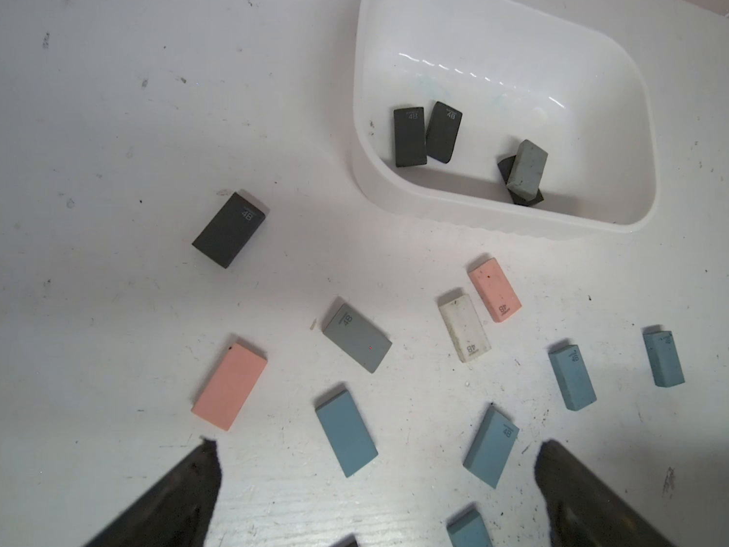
Input: To push the pink eraser @ (490, 282) off the farther of the photo's left and right edges, which side of it do I poke, right or left?
Output: right
Input: Suppose the image is a map with north at the bottom. Is the grey-blue eraser @ (487, 456) north of the blue eraser @ (571, 373)?
Output: yes
Input: If a cursor that belongs on the blue eraser @ (571, 373) sat on the salmon eraser @ (221, 400) instead, which way would it be off, left or right?
Output: left
Input: In the picture, if the grey-blue eraser @ (487, 456) slid a little to the right, would the sideways gap between the grey-blue eraser @ (487, 456) and the salmon eraser @ (221, 400) widen?
Output: yes
